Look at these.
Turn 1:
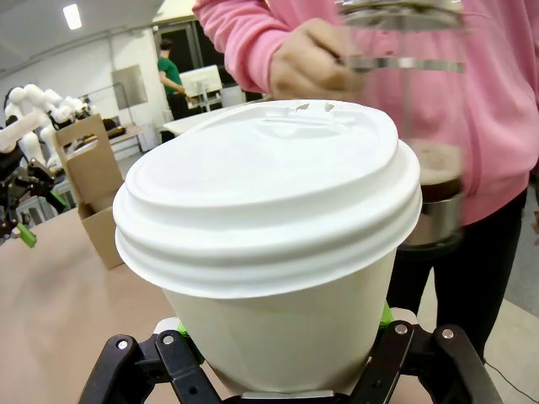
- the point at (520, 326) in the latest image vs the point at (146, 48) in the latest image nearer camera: The point at (520, 326) in the latest image.
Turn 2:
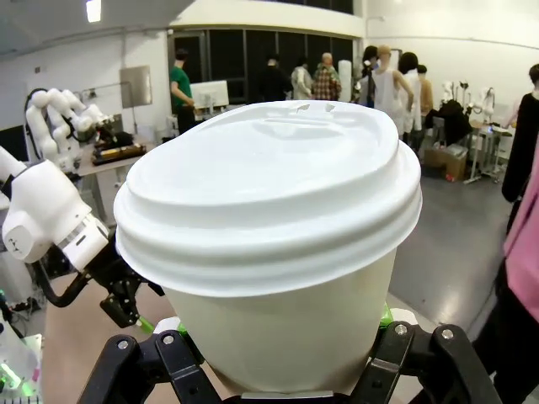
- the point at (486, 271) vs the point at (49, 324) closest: The point at (49, 324).
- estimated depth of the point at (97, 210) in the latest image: 1.951 metres.
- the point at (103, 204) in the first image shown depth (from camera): 0.480 metres.
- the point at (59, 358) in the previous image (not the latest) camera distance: 0.266 metres.
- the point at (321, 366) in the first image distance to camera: 0.081 metres.
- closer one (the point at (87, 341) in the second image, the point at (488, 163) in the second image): The point at (87, 341) in the second image.
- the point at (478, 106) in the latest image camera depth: 3.703 metres.
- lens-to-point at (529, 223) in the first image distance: 1.571 metres.
